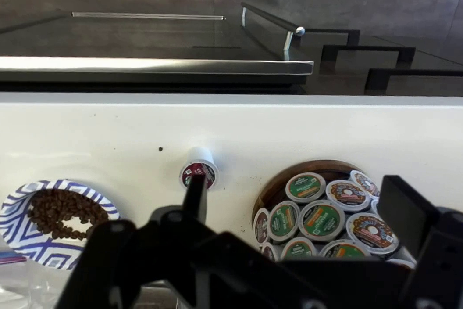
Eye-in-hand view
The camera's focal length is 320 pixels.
Question: If this photo were printed as a transparency, would the green lid appear on the right or left when viewed face-down?
Answer: Left

Question: Moving your eyes downward from the top of the picture, which do you hit first: the coffee pod or the green lid?
Answer: The coffee pod

Question: If columns are counted from the image's left edge, is the green lid's column number minus the coffee pod's negative or positive?
Answer: Positive

